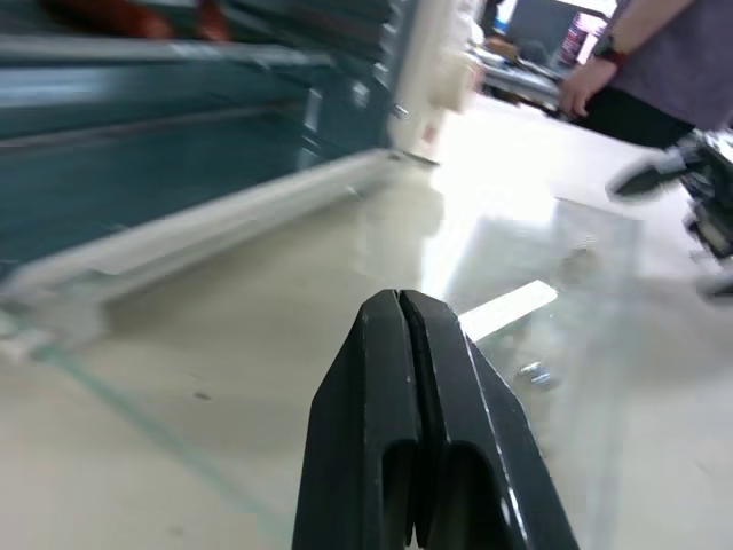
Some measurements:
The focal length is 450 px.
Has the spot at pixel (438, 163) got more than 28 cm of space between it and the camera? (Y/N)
Y
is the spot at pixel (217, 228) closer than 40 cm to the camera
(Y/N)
Y
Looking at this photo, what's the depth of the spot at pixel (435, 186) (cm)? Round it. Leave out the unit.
40
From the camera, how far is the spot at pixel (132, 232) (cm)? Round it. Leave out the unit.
16
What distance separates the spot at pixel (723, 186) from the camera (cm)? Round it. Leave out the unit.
28
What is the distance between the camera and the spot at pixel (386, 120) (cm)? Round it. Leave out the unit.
34
